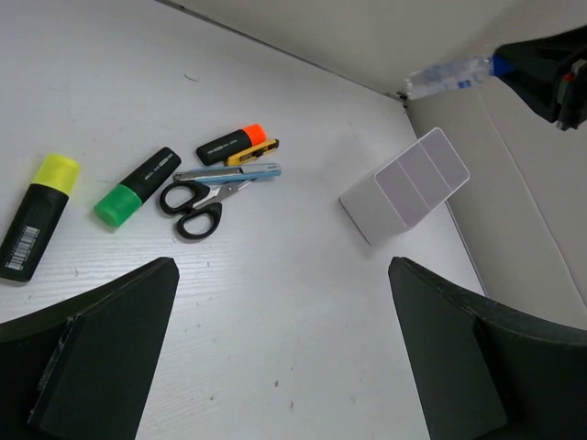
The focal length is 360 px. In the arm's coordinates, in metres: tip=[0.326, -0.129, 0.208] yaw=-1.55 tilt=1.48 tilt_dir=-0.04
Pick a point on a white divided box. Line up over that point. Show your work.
White divided box: pixel (408, 183)
Spot straight below the gripper: (134, 353)
Error right in the image ≈ 0.303 m
Error up in the image ≈ 0.268 m
Image right, in the arm's axes = (cos(yaw), sin(yaw)) = (cos(-1.55), sin(-1.55)) = (0.021, -1.000)
Image up, in the arm's axes = (-sin(yaw), cos(yaw)) = (1.000, 0.021)
Move = error right × image right + error up × image up = 0.303 × (0.021, -1.000) + 0.268 × (1.000, 0.021) = (0.274, -0.297) m
Goal = tip + move = (0.326, -0.129) + (0.274, -0.297) = (0.600, -0.426) m
Length of the move = √(0.274² + (-0.297)²) = 0.404 m
Lined up before the move (within 0.02 m)? 0.404 ≥ 0.02, so no
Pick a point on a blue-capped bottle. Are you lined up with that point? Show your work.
Blue-capped bottle: pixel (454, 74)
Spot straight below the gripper: (134, 353)
Error right in the image ≈ 0.211 m
Error up in the image ≈ 0.289 m
Image right, in the arm's axes = (cos(yaw), sin(yaw)) = (cos(-1.55), sin(-1.55)) = (0.021, -1.000)
Image up, in the arm's axes = (-sin(yaw), cos(yaw)) = (1.000, 0.021)
Move = error right × image right + error up × image up = 0.211 × (0.021, -1.000) + 0.289 × (1.000, 0.021) = (0.293, -0.205) m
Goal = tip + move = (0.326, -0.129) + (0.293, -0.205) = (0.619, -0.334) m
Length of the move = √(0.293² + (-0.205)²) = 0.358 m
Lined up (within 0.02 m)? 0.358 ≥ 0.02, so no
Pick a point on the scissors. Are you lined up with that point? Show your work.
Scissors: pixel (193, 201)
Spot straight below the gripper: (134, 353)
Error right in the image ≈ 0.020 m
Error up in the image ≈ 0.153 m
Image right, in the arm's axes = (cos(yaw), sin(yaw)) = (cos(-1.55), sin(-1.55)) = (0.021, -1.000)
Image up, in the arm's axes = (-sin(yaw), cos(yaw)) = (1.000, 0.021)
Move = error right × image right + error up × image up = 0.020 × (0.021, -1.000) + 0.153 × (1.000, 0.021) = (0.153, -0.017) m
Goal = tip + move = (0.326, -0.129) + (0.153, -0.017) = (0.479, -0.146) m
Length of the move = √(0.153² + (-0.017)²) = 0.154 m
Lined up (within 0.02 m)? 0.154 ≥ 0.02, so no
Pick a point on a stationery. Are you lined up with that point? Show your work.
Stationery: pixel (237, 143)
Spot straight below the gripper: (134, 353)
Error right in the image ≈ 0.055 m
Error up in the image ≈ 0.248 m
Image right, in the arm's axes = (cos(yaw), sin(yaw)) = (cos(-1.55), sin(-1.55)) = (0.021, -1.000)
Image up, in the arm's axes = (-sin(yaw), cos(yaw)) = (1.000, 0.021)
Move = error right × image right + error up × image up = 0.055 × (0.021, -1.000) + 0.248 × (1.000, 0.021) = (0.249, -0.050) m
Goal = tip + move = (0.326, -0.129) + (0.249, -0.050) = (0.575, -0.179) m
Length of the move = √(0.249² + (-0.050)²) = 0.254 m
Lined up (within 0.02 m)? 0.254 ≥ 0.02, so no
